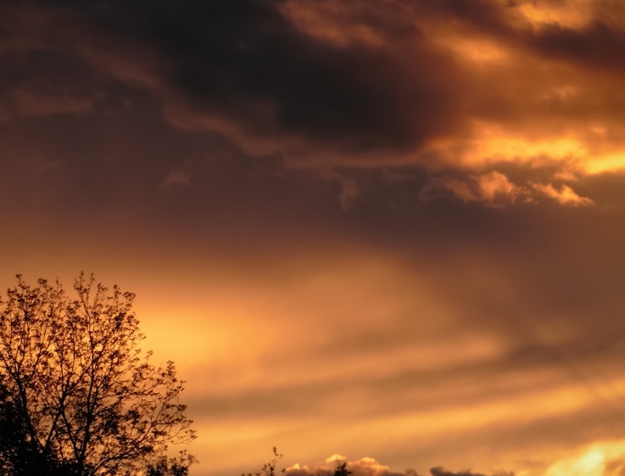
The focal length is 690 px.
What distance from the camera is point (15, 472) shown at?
36.5 meters

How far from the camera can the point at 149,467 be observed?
37652 millimetres

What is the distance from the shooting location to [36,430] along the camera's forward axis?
36.7 m

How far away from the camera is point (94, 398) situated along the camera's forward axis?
122ft

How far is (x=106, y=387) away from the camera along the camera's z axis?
3741 centimetres

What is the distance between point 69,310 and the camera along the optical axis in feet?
122
